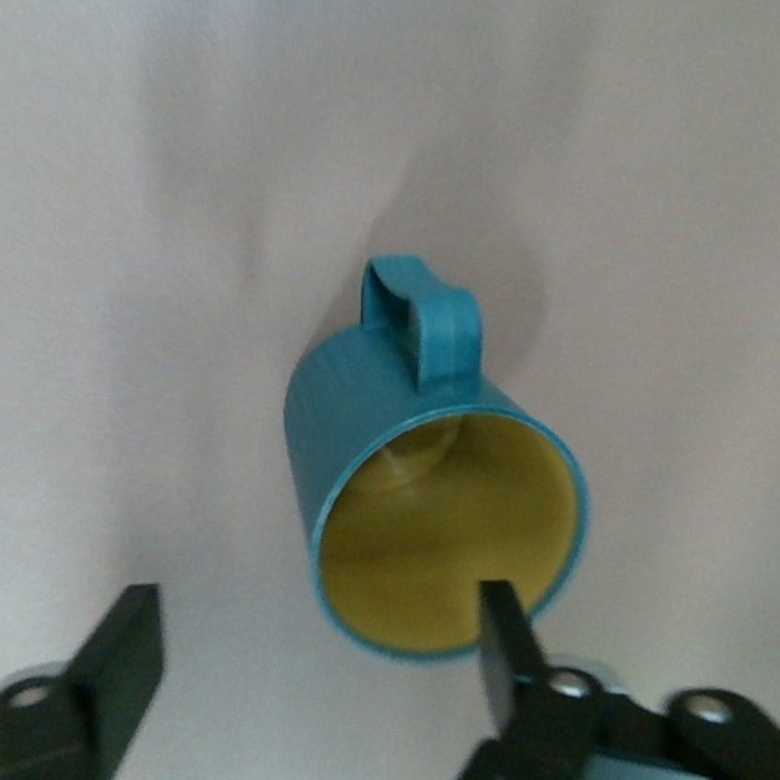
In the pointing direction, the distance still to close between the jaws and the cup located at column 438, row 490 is 9cm.
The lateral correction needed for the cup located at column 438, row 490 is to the right.
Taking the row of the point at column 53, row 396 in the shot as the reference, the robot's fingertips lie below it.
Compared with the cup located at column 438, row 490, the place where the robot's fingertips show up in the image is lower.
